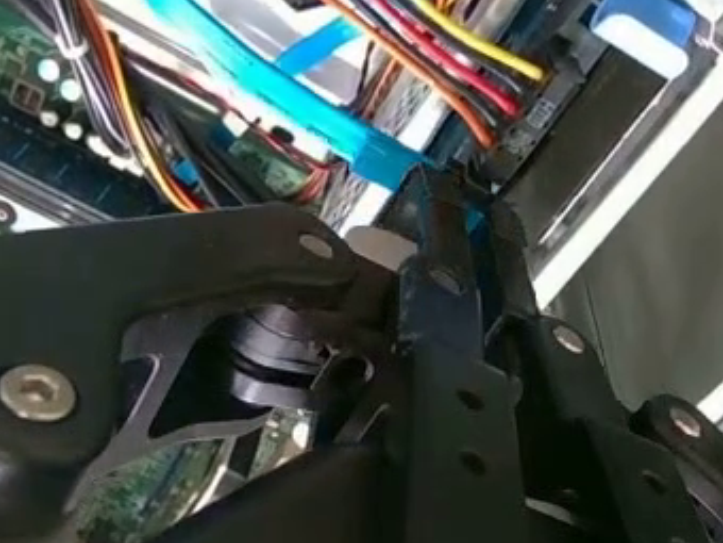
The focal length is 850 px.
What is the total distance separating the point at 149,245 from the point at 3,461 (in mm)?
35

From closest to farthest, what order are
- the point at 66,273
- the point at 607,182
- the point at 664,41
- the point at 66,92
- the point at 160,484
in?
1. the point at 66,273
2. the point at 664,41
3. the point at 607,182
4. the point at 66,92
5. the point at 160,484

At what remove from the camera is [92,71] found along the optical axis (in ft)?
0.801

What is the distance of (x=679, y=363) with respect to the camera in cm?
22.8

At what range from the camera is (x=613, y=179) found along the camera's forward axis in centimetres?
15.9

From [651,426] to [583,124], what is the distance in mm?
64

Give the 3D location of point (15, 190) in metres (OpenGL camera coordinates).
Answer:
(-0.124, 0.029, -0.309)

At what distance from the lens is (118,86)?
248 mm

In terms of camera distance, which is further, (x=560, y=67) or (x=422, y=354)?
(x=560, y=67)

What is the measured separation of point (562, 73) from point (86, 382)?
9.9 cm

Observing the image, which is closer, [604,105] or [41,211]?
[604,105]

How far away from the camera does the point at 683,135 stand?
0.496 feet

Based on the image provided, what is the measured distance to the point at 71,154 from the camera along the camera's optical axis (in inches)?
12.15

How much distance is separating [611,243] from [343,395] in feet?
0.699

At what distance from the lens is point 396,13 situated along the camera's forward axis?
0.146 metres

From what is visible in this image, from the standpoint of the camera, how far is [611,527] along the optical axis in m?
0.086

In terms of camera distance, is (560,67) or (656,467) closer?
(656,467)

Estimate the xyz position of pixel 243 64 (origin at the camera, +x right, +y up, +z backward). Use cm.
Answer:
(-2.3, 4.0, -16.4)

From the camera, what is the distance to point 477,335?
0.110 meters

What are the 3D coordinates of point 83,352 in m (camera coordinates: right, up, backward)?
(-0.025, -0.007, -0.078)

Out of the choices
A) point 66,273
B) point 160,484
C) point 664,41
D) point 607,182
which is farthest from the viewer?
point 160,484

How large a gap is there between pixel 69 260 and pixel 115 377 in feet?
0.054
